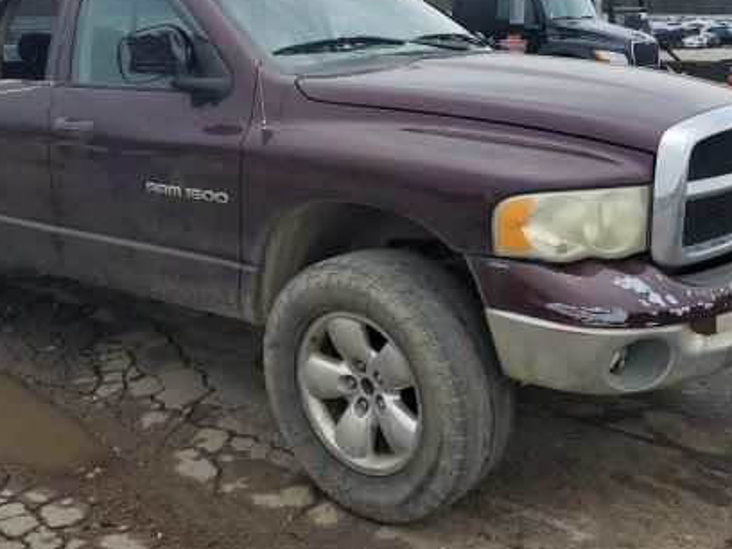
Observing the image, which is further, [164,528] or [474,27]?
[474,27]

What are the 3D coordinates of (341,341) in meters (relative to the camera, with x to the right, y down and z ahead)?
(-0.08, 0.22, 3.11)

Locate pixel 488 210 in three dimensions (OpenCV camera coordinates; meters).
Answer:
(0.36, -0.19, 2.74)

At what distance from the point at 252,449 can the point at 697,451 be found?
1695mm

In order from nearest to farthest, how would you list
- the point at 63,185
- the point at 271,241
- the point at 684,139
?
1. the point at 684,139
2. the point at 271,241
3. the point at 63,185

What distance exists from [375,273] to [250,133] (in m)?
0.74

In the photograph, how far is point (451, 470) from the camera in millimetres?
2899

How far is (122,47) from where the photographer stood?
12.1ft

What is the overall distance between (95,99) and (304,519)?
1.91 meters

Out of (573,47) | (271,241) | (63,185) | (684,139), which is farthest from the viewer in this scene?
(573,47)

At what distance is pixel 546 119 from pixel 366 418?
113cm

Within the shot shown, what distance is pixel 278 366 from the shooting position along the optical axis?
328 centimetres

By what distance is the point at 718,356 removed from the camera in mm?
2907

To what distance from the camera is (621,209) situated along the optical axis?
2.71m

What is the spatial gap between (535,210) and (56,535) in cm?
186

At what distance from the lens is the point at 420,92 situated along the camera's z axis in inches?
120

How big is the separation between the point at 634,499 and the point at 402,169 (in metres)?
1.42

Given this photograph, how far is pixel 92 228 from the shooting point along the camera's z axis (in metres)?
3.93

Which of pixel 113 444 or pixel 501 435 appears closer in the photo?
pixel 501 435

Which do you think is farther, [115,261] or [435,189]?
[115,261]

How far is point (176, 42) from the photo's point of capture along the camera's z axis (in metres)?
3.45

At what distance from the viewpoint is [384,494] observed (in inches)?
122

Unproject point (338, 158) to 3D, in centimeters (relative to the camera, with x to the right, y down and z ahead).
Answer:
(-9, -38, 305)
